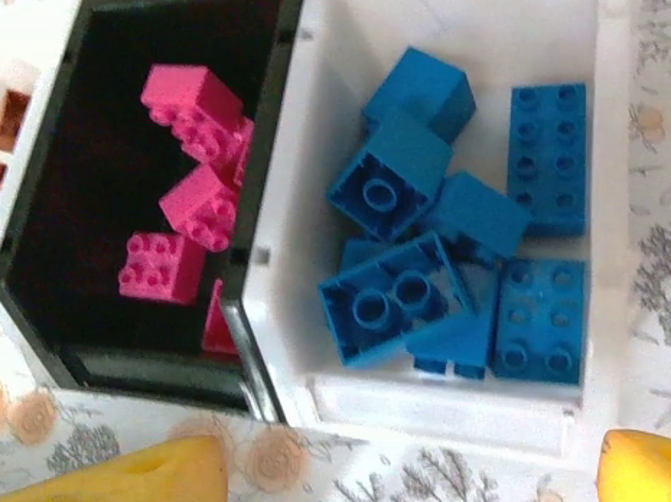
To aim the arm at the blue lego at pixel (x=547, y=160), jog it 5.8 centimetres right and 0.6 centimetres up.
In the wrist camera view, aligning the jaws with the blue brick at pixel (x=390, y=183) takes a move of 0.6 centimetres left and 0.4 centimetres up.
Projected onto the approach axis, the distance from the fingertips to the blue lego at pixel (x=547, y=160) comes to 15.5 centimetres.
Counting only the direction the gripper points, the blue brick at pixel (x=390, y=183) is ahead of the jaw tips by 13.3 centimetres.
